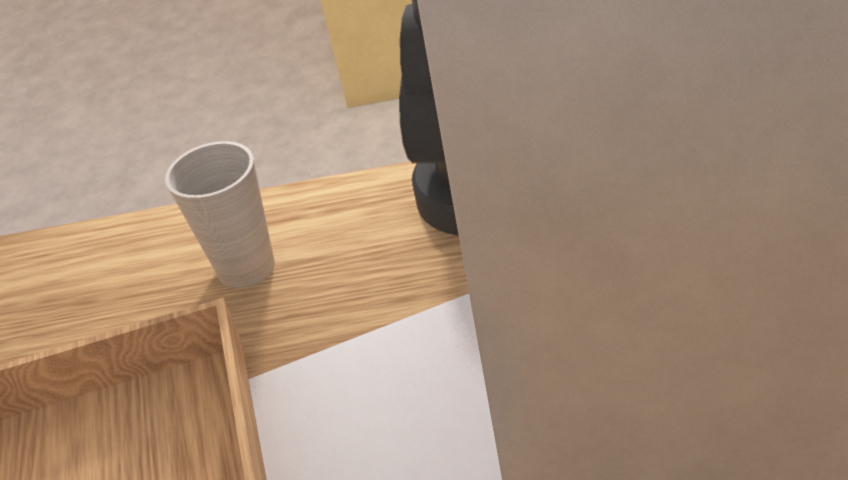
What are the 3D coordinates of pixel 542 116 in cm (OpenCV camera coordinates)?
(4.9, -5.1, 41.0)

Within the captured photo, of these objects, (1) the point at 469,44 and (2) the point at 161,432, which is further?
(2) the point at 161,432

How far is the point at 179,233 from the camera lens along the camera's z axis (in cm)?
95.4

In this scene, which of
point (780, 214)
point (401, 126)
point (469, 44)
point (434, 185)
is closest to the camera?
point (469, 44)

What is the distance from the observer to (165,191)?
2.608m

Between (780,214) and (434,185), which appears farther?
(434,185)

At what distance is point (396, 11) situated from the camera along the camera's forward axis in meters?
2.584

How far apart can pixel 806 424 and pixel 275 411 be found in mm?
394

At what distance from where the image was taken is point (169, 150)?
108.20 inches

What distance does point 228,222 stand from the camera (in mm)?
824

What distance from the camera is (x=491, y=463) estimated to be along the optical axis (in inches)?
27.67

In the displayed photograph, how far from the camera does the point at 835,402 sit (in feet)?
1.742

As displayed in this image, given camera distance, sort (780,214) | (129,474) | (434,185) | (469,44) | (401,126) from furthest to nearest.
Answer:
(434,185), (401,126), (129,474), (780,214), (469,44)

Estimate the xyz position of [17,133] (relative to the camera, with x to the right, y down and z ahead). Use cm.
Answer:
(-119.2, -31.2, 293.9)

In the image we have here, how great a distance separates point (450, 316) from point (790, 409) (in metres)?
0.331

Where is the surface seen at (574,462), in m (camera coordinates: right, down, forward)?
(0.085, 0.126, 0.568)

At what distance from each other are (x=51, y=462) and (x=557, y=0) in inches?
22.62

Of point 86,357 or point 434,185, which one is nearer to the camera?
point 86,357

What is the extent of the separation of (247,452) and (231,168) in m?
0.283

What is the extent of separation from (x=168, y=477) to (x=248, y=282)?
0.657ft

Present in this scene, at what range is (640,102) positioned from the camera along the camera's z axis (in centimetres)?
40.6

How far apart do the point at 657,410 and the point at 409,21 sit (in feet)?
1.344

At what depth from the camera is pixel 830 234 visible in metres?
0.452
